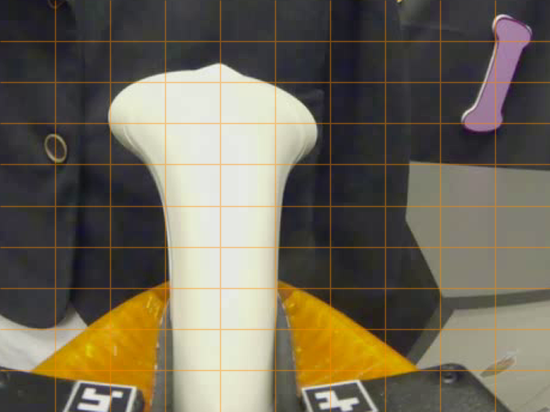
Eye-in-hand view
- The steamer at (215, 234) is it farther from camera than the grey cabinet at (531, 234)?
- No.
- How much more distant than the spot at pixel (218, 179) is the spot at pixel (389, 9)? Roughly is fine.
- 10 cm more distance.
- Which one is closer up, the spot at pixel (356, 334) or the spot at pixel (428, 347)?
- That's the spot at pixel (356, 334).
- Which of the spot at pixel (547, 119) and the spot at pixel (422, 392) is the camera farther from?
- The spot at pixel (547, 119) lies farther out.
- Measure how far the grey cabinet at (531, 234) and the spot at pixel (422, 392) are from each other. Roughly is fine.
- Around 29 cm.
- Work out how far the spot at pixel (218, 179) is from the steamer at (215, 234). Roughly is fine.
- 2 cm
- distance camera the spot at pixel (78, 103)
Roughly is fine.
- 23 cm, roughly.
